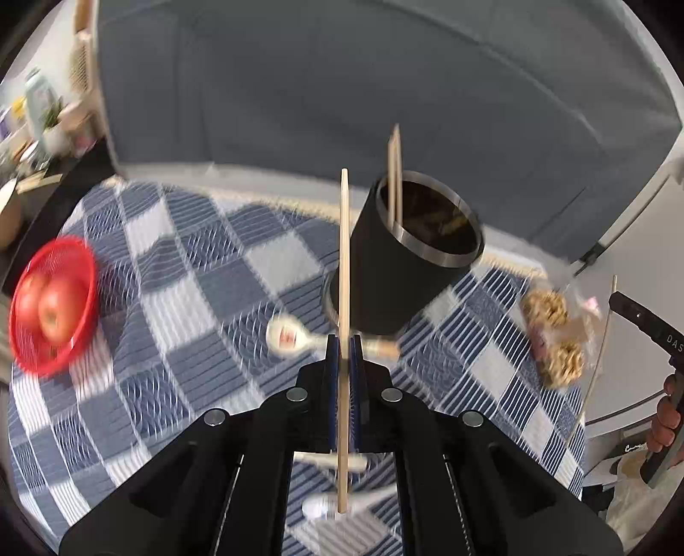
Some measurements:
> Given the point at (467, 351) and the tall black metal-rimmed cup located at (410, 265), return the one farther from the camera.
Farther: the point at (467, 351)
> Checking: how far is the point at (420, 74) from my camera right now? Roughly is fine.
Maybe 252 millimeters.
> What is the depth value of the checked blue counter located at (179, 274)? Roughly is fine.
About 279 millimeters.
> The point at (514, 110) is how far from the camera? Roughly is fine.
Approximately 265 millimeters.
